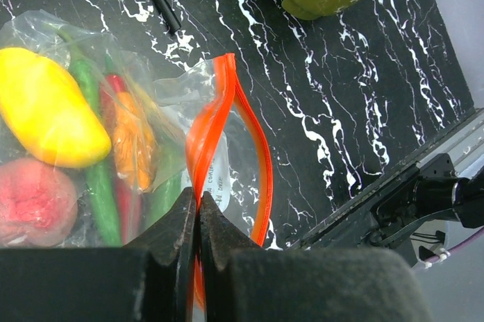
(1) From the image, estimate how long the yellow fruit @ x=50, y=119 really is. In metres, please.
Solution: around 0.111 m
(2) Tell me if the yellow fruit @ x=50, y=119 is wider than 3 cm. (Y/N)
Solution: Y
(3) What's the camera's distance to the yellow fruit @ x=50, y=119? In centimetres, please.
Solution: around 23.1 cm
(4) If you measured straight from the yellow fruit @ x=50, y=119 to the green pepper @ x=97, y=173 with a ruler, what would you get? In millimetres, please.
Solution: around 57 mm
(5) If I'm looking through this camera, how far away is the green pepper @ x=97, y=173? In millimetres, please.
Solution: around 254 mm
